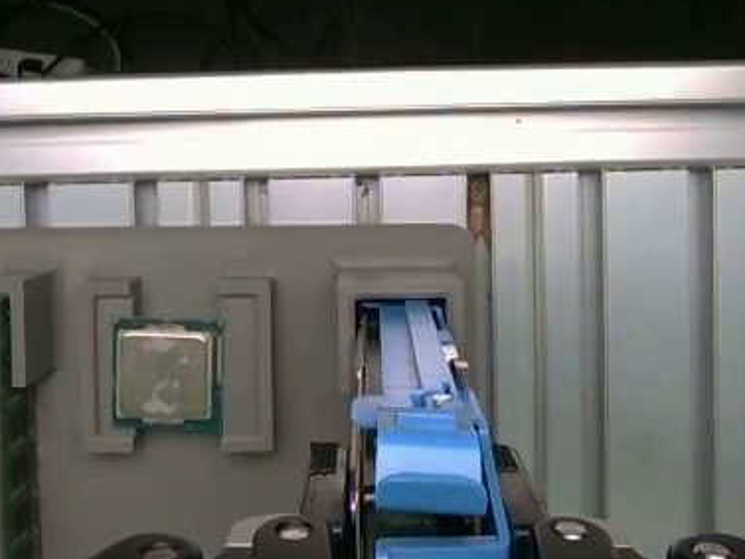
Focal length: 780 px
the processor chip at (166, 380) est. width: 0.04 m
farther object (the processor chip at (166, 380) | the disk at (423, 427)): The processor chip
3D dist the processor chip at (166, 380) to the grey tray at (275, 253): 0.06 m
